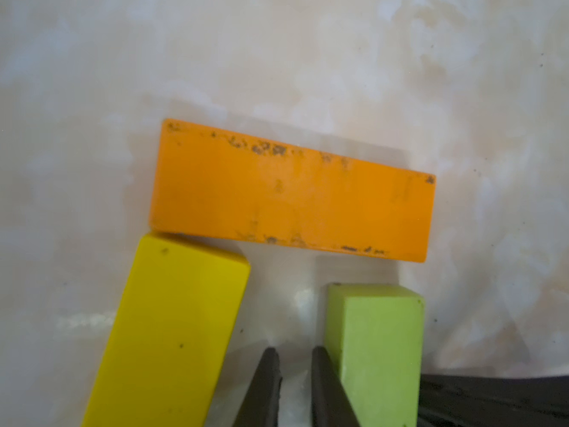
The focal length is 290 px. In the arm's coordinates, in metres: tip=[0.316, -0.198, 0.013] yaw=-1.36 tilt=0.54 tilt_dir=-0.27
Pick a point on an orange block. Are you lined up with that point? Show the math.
Orange block: pixel (241, 187)
Going straight down, the gripper lands at: (293, 358)
Offset right in the image ≈ -0.019 m
Offset up in the image ≈ 0.054 m
Image right, in the arm's axes = (cos(yaw), sin(yaw)) = (cos(-1.36), sin(-1.36)) = (0.209, -0.978)
Image up, in the arm's axes = (-sin(yaw), cos(yaw)) = (0.978, 0.209)
Move = offset right * image right + offset up * image up = -0.019 * (0.209, -0.978) + 0.054 * (0.978, 0.209) = (0.049, 0.030) m
Goal = tip + move = (0.316, -0.198) + (0.049, 0.030) = (0.365, -0.168) m
Length of the move = sqrt(0.049^2 + 0.030^2) = 0.057 m
Lined up (within 0.02 m)? 0.057 >= 0.02, so no
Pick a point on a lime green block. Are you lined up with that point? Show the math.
Lime green block: pixel (373, 343)
Going straight down, the gripper lands at: (293, 358)
Offset right in the image ≈ 0.020 m
Offset up in the image ≈ 0.010 m
Image right, in the arm's axes = (cos(yaw), sin(yaw)) = (cos(-1.36), sin(-1.36)) = (0.209, -0.978)
Image up, in the arm's axes = (-sin(yaw), cos(yaw)) = (0.978, 0.209)
Move = offset right * image right + offset up * image up = 0.020 * (0.209, -0.978) + 0.010 * (0.978, 0.209) = (0.014, -0.017) m
Goal = tip + move = (0.316, -0.198) + (0.014, -0.017) = (0.330, -0.215) m
Length of the move = sqrt(0.014^2 + (-0.017)^2) = 0.022 m
Lined up (within 0.02 m)? 0.022 >= 0.02, so no
